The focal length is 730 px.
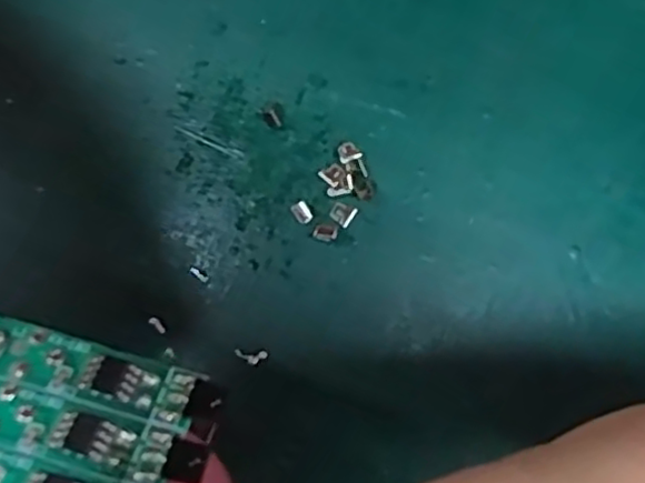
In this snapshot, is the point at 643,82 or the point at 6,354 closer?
the point at 6,354

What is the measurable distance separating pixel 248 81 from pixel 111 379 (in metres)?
0.10

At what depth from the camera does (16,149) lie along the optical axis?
185 mm

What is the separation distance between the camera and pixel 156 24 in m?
0.19

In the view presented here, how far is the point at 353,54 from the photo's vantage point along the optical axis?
0.599 feet

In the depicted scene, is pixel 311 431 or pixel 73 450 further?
pixel 311 431

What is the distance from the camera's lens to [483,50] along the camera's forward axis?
18.2 centimetres

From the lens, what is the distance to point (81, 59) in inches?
7.40

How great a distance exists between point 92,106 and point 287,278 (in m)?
0.07

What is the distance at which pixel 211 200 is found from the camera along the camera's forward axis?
0.18 m

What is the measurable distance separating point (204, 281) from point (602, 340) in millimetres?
97

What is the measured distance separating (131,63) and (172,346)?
0.07 meters

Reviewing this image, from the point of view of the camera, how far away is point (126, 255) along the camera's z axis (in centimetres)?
18.0

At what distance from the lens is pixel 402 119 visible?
0.18m

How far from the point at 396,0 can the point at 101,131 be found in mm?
82

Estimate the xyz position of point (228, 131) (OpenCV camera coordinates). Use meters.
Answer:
(-0.024, -0.028, 0.182)

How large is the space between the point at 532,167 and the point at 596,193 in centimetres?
1.7

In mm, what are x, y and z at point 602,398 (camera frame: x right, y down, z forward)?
(66, 37, 171)

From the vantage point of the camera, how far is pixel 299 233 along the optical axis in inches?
6.99

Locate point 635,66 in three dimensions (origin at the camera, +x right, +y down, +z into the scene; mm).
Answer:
(79, -44, 179)
